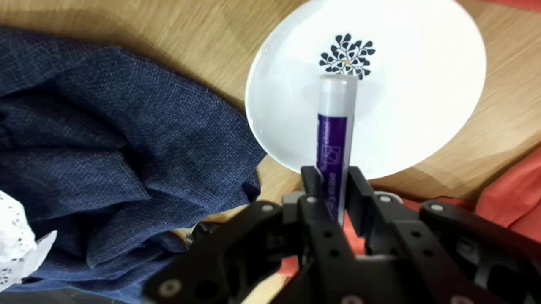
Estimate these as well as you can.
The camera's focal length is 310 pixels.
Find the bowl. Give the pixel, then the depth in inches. (x=423, y=110), 9.6 in
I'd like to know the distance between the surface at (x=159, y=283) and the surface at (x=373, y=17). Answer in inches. 8.1
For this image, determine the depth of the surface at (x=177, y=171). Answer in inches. 11.9
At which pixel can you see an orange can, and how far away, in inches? Not visible
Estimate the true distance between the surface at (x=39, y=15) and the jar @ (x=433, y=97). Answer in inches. Can't see any jar
